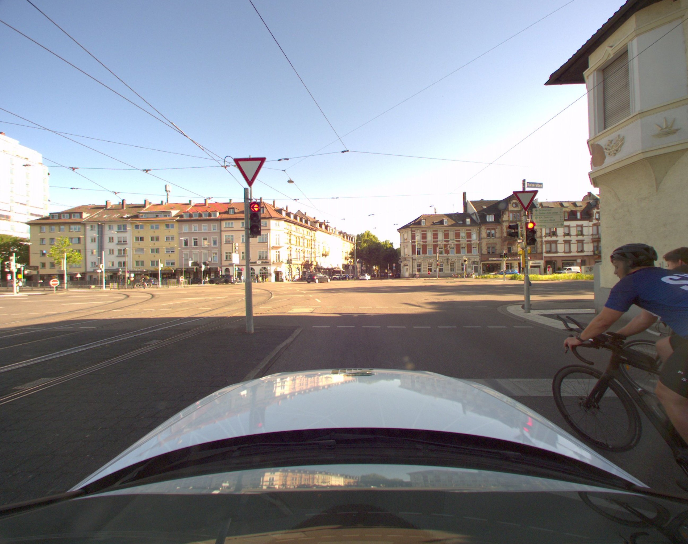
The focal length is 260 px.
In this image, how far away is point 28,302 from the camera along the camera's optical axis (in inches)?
717

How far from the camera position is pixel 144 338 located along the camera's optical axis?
598 cm

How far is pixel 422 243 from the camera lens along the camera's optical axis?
5680cm

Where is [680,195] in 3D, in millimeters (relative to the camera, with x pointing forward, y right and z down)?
(5527, 7430, -1665)

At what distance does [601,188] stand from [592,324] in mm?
8134

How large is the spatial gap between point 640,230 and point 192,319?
12.8 meters

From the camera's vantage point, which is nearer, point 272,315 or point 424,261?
point 272,315

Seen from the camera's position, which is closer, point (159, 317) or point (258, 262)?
point (159, 317)

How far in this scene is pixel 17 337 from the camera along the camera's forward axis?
6.43 m

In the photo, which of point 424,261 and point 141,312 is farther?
point 424,261

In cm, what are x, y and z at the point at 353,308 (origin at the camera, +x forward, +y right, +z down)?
(1029, 38, 142)

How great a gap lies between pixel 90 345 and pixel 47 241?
83.4 meters

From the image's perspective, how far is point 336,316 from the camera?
8.55 metres

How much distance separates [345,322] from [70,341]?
20.7 ft

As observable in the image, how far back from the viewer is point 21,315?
10956mm

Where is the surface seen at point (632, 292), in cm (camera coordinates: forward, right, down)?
(178, 205, 14)

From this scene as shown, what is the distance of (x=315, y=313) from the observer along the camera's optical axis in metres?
9.03

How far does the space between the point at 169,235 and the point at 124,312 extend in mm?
58804

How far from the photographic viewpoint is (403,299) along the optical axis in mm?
13568

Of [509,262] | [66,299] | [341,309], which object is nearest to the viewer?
[341,309]

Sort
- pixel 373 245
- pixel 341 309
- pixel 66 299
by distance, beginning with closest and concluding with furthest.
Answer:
pixel 341 309 < pixel 66 299 < pixel 373 245

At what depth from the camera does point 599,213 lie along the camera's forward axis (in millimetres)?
7256

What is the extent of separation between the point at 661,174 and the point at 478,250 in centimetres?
5563
